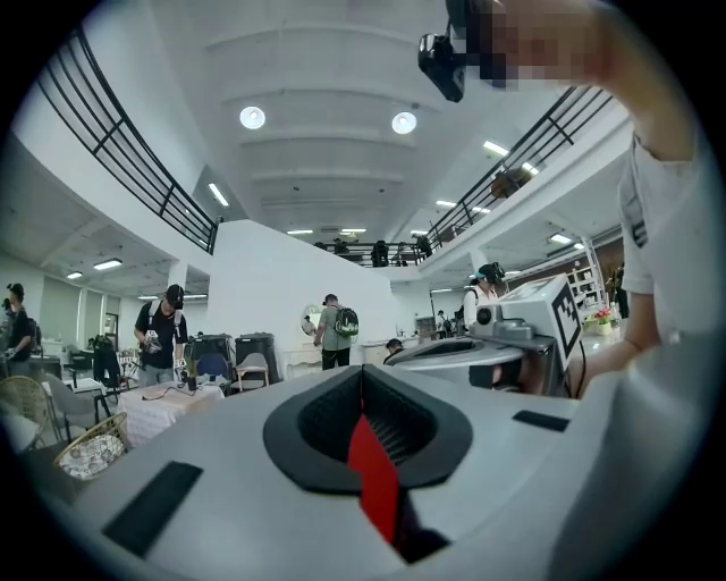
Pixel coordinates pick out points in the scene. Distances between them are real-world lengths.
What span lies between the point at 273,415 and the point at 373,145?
472.4 cm

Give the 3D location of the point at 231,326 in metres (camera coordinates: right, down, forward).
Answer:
(-2.312, 0.664, 2.565)

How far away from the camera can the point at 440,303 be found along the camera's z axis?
5632 millimetres

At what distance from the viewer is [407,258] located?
5.303 metres

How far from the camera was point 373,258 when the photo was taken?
512.9 cm

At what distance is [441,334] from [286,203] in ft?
20.859

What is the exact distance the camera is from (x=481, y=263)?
2.959 m

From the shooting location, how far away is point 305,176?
12.941ft

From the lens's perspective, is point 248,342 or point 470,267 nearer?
point 248,342

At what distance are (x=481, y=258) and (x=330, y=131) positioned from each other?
13.580 feet

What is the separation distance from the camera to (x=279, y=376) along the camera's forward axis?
7.789ft

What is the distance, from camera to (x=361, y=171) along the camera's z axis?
4026 millimetres

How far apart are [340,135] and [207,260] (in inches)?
150.94

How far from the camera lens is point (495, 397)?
5.8 centimetres

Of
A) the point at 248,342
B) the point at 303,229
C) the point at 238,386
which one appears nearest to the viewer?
the point at 238,386

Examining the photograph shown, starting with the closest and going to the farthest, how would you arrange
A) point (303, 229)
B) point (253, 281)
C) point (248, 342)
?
point (248, 342)
point (253, 281)
point (303, 229)

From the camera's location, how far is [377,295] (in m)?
3.429

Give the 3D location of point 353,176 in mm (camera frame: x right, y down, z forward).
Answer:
(-252, -3058, 4154)

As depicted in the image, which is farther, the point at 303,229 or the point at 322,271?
the point at 303,229

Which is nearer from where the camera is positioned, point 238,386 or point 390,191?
point 238,386

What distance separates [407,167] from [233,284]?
4.922 m

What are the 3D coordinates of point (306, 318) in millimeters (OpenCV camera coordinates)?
(-1008, 534, 2983)

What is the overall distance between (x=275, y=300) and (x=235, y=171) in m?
3.396
